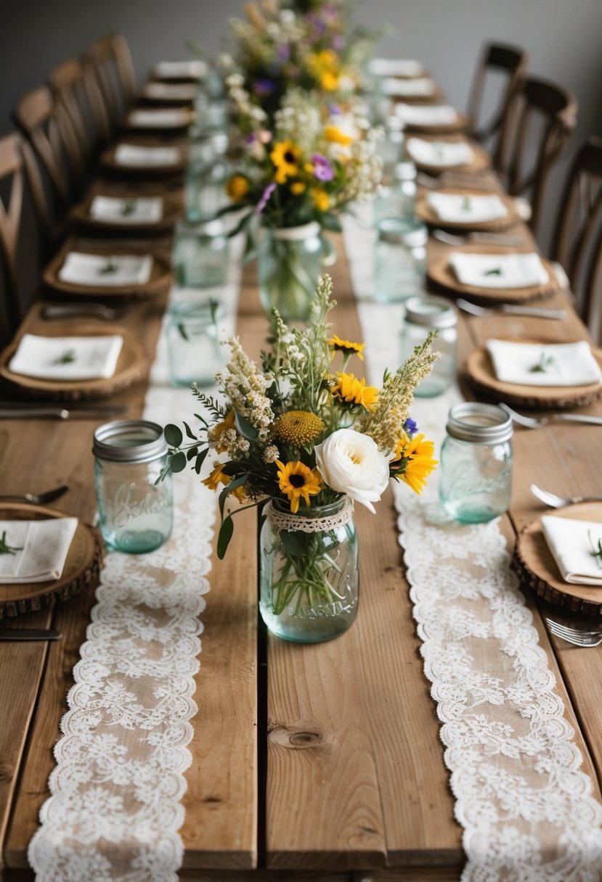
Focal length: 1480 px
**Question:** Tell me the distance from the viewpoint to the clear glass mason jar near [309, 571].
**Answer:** 1.78 m

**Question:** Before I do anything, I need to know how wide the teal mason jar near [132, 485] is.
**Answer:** 0.10 m

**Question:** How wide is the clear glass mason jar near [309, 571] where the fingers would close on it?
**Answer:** 0.12 m

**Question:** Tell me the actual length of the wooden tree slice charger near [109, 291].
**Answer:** 0.24 m

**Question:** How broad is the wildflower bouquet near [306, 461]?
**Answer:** 0.31 m

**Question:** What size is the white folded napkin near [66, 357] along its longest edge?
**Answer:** 0.18 m

